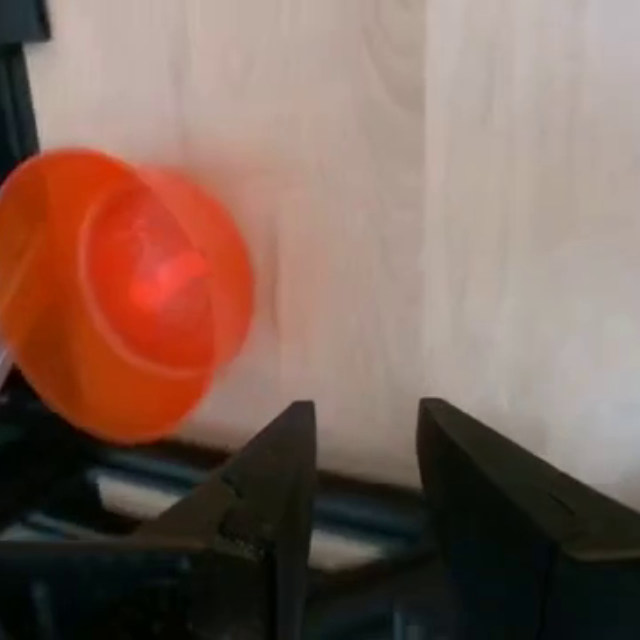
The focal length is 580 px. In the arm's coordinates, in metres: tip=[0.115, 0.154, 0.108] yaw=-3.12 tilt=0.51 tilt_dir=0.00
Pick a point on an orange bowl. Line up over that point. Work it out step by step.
Orange bowl: at (118, 292)
Where the gripper would land: (495, 280)
Error right in the picture: about -0.180 m
Error up in the picture: about -0.027 m
Picture right, in the arm's axes = (cos(yaw), sin(yaw)) = (cos(-3.12), sin(-3.12)) = (-1.000, -0.022)
Picture up, in the arm's axes = (-sin(yaw), cos(yaw)) = (0.022, -1.000)
Move = error right * picture right + error up * picture up = -0.180 * (-1.000, -0.022) + (-0.027) * (0.022, -1.000) = (0.179, 0.031) m
Target = tip + move = (0.115, 0.154) + (0.179, 0.031) = (0.294, 0.185) m
Distance to move = sqrt(0.179^2 + 0.031^2) = 0.182 m
Lined up before the move (within 0.02 m)? 0.182 >= 0.02, so no
